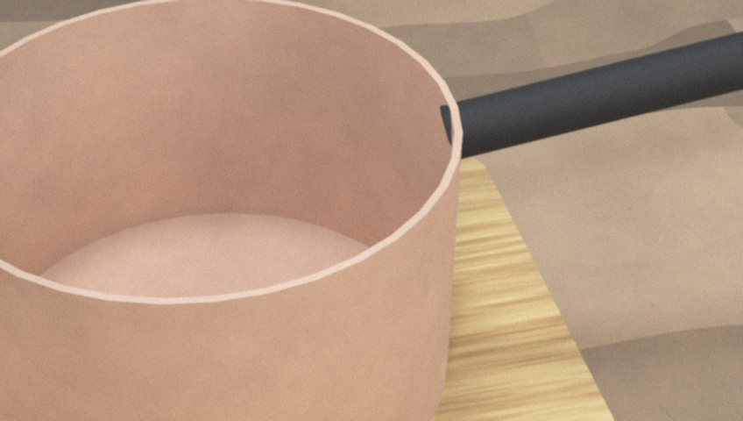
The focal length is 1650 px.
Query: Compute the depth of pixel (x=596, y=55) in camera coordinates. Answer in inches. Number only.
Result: 34.4
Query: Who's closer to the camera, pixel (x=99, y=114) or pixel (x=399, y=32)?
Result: pixel (x=99, y=114)
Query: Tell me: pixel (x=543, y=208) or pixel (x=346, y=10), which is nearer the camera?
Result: pixel (x=543, y=208)
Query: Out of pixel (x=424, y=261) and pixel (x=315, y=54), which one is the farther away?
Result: pixel (x=315, y=54)
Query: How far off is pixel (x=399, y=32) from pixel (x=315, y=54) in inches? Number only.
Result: 7.9
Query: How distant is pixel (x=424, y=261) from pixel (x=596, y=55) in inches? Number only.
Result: 12.5
